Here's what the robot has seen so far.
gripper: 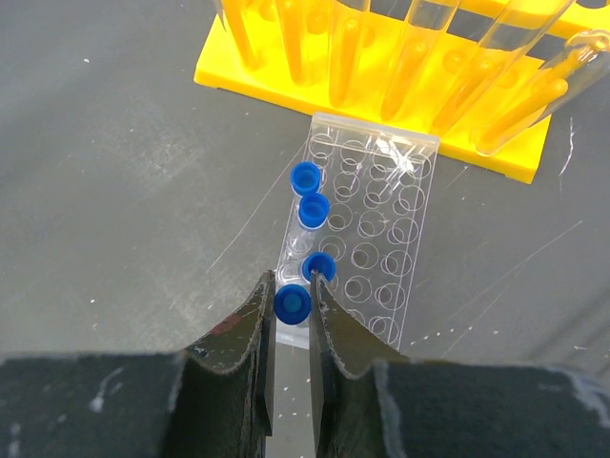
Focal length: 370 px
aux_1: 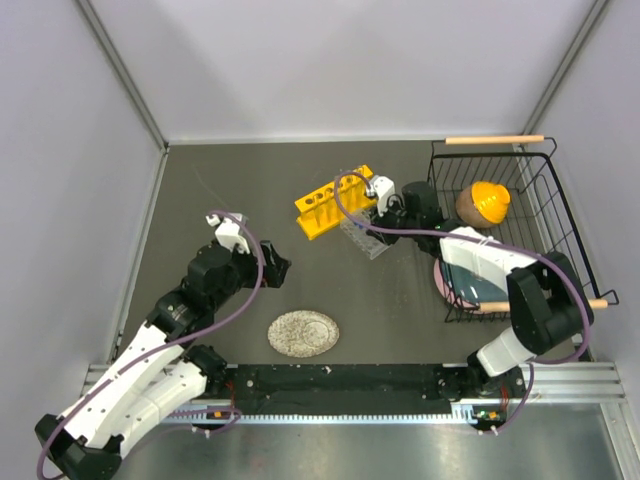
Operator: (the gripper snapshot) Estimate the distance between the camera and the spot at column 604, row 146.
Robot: In camera coordinates, the spot at column 604, row 146 has a depth of 24.6 centimeters.
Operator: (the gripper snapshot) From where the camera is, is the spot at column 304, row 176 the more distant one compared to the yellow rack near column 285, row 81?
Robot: no
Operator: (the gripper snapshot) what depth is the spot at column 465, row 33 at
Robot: Relative to the camera, the spot at column 465, row 33 sits at a depth of 25.8 centimeters.
